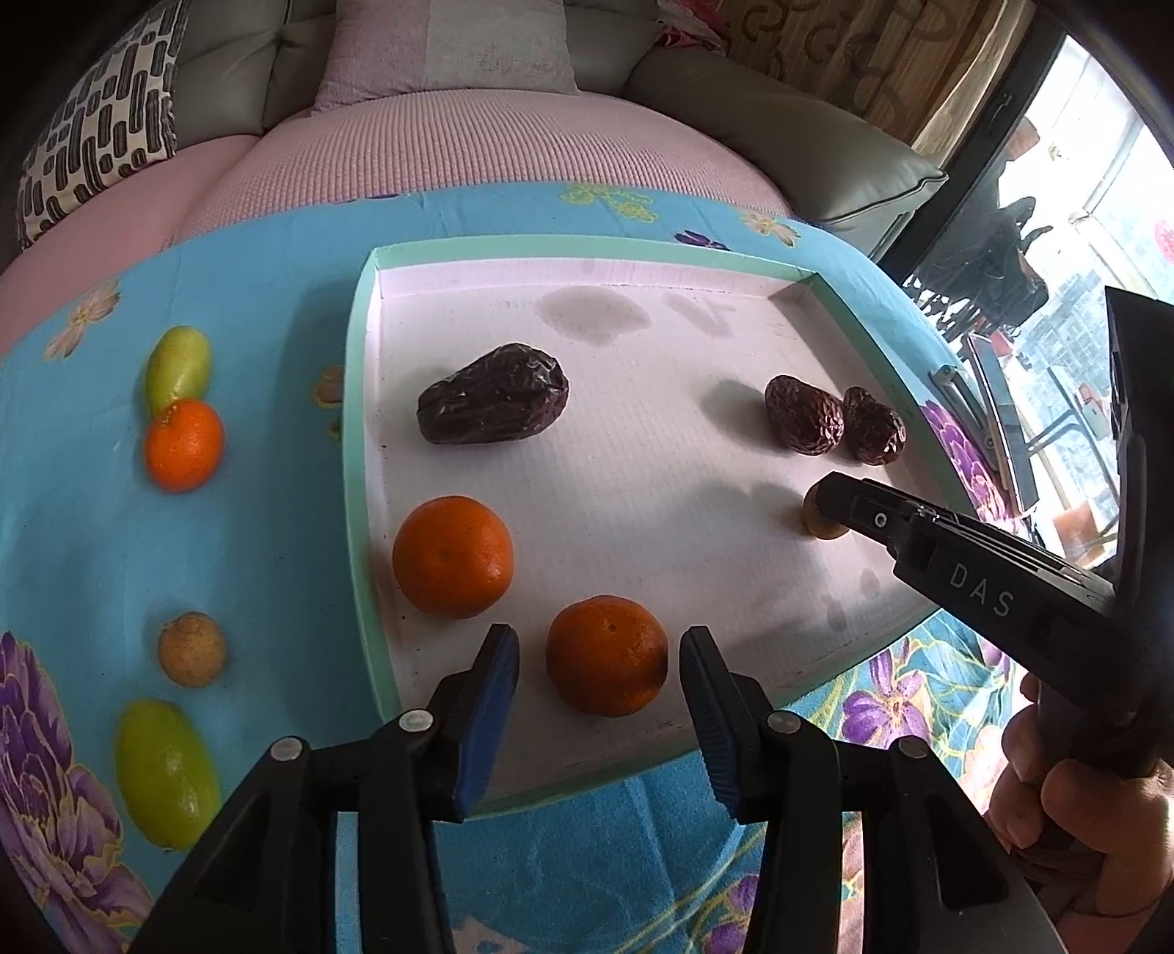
What's the depth of the orange at column 607, row 655 in this frame? No need to be exact. Use a full sentence. -> In camera coordinates, the orange at column 607, row 655 has a depth of 113 millimetres.
How far into the scene is the green-rimmed white tray at column 360, row 441, counting from the camera? No need to be exact. Use a full sentence. -> Looking through the camera, the green-rimmed white tray at column 360, row 441 is about 133 millimetres away.
I'm about to grab the orange at column 607, row 655. How wide is it? No need to be exact. Use a full sentence. -> Measured across, the orange at column 607, row 655 comes to 34 millimetres.
Estimate, in the real 3D scene, the distance from the green-rimmed white tray at column 360, row 441 to the orange at column 607, row 655. No need to be exact. Use a full sentence. -> The green-rimmed white tray at column 360, row 441 and the orange at column 607, row 655 sit about 103 millimetres from each other.
